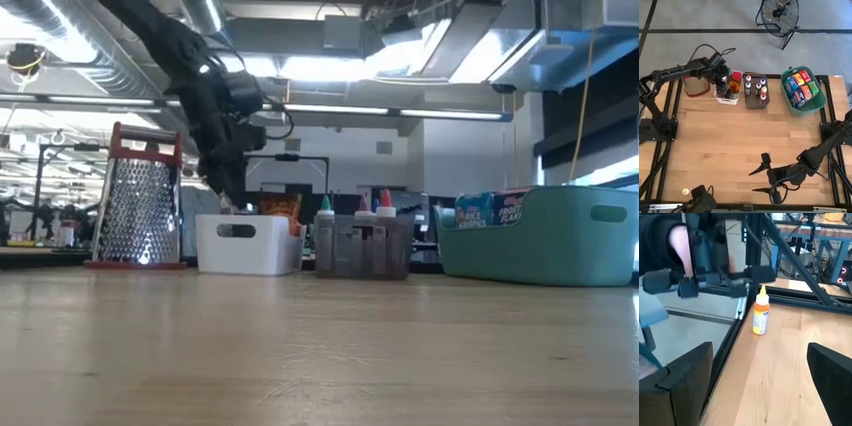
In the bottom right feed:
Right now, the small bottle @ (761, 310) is 0.316 m from the gripper tips.
